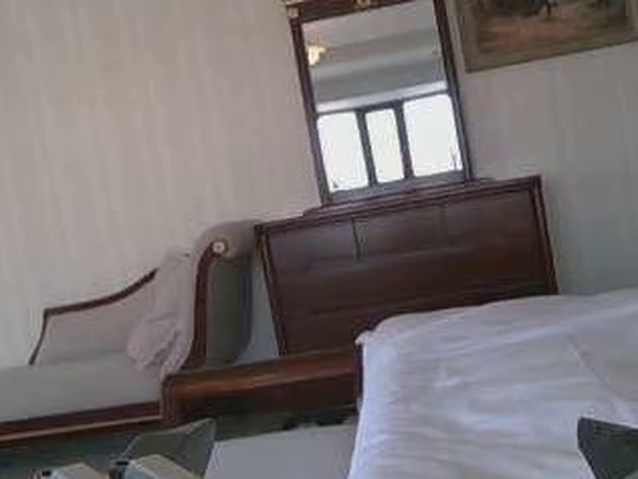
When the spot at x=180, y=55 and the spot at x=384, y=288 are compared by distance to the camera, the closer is the spot at x=384, y=288.
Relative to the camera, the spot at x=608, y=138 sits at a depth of 3.50 m.
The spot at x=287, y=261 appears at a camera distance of 3.25 m.
